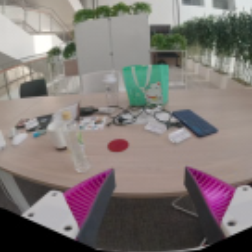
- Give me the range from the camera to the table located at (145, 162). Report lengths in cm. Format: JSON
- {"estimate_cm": 57.3}
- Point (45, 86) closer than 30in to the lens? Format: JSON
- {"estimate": false}
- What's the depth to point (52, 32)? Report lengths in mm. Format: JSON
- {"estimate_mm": 5255}
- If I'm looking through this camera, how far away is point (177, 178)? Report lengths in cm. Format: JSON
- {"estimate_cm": 48.0}
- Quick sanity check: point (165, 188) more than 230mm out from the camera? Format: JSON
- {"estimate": true}
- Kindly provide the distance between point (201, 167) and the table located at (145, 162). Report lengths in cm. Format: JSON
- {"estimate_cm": 19.8}
